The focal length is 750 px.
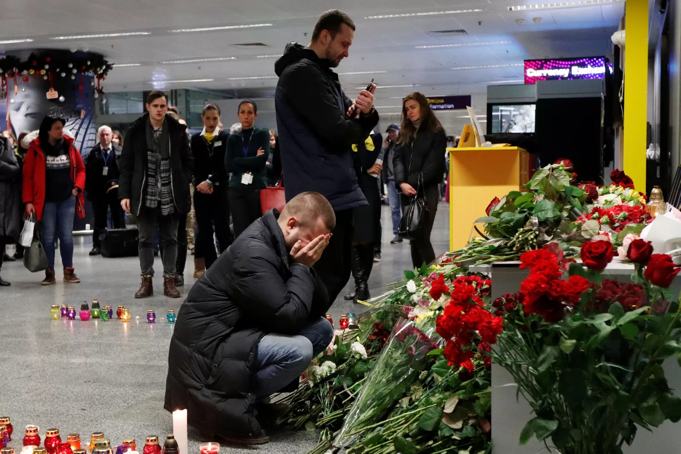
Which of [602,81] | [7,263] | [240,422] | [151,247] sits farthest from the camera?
[602,81]

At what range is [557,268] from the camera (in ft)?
5.08

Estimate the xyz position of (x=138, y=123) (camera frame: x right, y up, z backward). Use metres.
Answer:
(-1.51, 0.77, -5.62)

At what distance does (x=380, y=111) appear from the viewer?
87.0ft

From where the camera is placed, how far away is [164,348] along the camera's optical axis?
13.1ft

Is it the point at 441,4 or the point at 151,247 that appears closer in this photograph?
the point at 151,247

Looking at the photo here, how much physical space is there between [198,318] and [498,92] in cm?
1101

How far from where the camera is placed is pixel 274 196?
5.60m

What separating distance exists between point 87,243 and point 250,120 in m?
6.60

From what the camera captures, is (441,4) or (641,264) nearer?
(641,264)

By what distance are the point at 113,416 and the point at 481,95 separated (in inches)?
822

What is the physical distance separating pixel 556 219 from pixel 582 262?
1.08 feet

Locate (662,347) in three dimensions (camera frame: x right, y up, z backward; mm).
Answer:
(648, -242, -1518)

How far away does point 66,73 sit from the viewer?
46.2 feet

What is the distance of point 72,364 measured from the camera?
3.65 metres

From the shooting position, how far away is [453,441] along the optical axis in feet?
6.93

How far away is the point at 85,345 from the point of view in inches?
162

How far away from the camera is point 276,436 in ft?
8.32

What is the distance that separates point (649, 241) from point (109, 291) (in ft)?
17.0

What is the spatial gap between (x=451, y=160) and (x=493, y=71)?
13320 mm

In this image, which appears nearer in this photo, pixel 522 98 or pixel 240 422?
pixel 240 422

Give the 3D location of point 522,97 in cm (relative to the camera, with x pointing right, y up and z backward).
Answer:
(296, 210, -1224)

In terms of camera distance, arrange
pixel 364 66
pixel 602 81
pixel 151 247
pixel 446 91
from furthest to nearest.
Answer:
1. pixel 446 91
2. pixel 364 66
3. pixel 602 81
4. pixel 151 247
